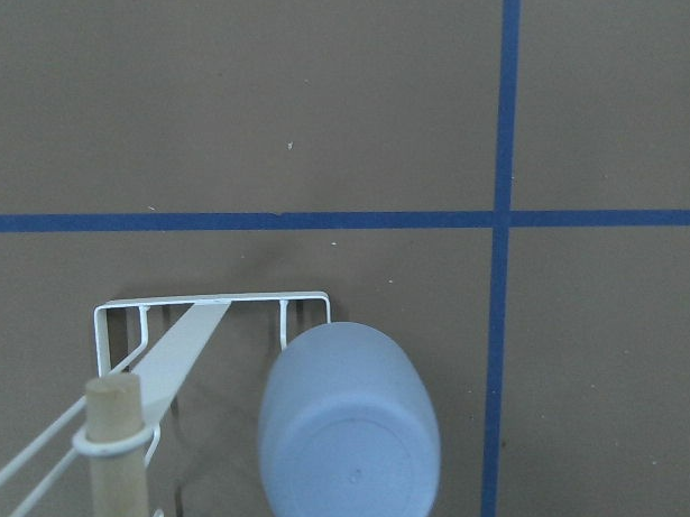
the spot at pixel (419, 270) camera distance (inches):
12.4
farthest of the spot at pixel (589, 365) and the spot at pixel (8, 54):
spot at pixel (589, 365)
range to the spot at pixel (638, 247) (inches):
12.7
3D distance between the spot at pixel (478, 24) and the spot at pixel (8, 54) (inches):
10.3
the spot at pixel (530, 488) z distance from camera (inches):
13.4
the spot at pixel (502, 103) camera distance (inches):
12.0
